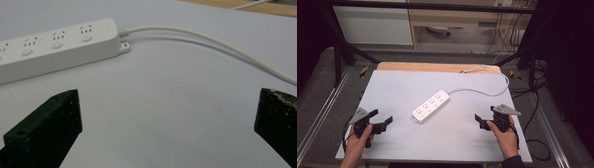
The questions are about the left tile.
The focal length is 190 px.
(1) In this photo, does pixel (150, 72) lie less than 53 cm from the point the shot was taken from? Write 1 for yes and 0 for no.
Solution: 1
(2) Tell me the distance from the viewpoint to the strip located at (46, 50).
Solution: 26.4 cm
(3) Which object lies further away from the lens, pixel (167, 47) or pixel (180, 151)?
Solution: pixel (167, 47)
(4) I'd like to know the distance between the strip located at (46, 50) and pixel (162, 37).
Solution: 17.8 cm
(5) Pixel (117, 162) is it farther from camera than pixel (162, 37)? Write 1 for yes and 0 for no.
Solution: 0
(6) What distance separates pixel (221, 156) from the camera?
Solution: 17.5 cm
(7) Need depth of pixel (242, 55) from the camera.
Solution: 26.2 cm
